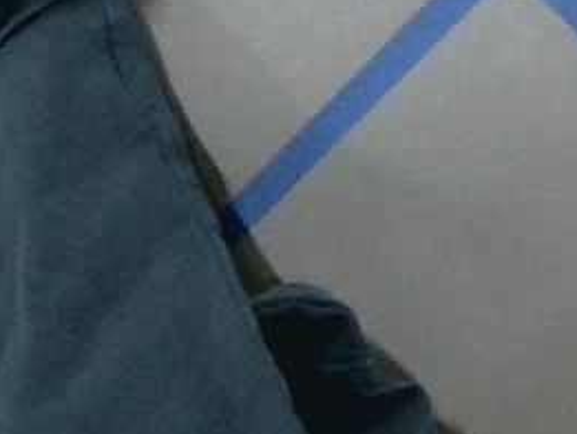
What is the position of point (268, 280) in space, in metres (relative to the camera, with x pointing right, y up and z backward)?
(-0.005, -0.016, -0.267)

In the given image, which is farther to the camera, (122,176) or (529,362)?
(122,176)

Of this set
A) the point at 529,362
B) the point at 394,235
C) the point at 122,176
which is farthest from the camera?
the point at 122,176

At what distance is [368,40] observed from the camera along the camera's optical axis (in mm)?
264

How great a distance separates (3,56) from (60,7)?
0.069 feet

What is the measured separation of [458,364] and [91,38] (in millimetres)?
139

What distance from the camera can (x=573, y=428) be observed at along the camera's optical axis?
8.85 inches

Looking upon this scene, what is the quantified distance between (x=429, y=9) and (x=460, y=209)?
0.05 m

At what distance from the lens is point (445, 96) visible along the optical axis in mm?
252

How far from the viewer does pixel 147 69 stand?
0.29m

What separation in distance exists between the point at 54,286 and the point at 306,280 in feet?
0.21

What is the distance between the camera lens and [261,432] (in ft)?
0.78

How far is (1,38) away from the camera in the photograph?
0.998 feet

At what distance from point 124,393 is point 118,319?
0.062ft

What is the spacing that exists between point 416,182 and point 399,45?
3.6 centimetres

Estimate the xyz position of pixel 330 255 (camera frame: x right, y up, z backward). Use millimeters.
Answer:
(11, -10, -260)

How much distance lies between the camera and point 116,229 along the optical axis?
271 mm

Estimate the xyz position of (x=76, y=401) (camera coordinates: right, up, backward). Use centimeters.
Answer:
(-5.1, -4.5, -25.8)

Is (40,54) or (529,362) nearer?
(529,362)

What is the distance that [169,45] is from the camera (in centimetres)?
29.4

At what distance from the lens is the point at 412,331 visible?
0.810ft

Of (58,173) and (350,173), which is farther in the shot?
(58,173)

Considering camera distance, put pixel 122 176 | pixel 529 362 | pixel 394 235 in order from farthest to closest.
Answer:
pixel 122 176
pixel 394 235
pixel 529 362
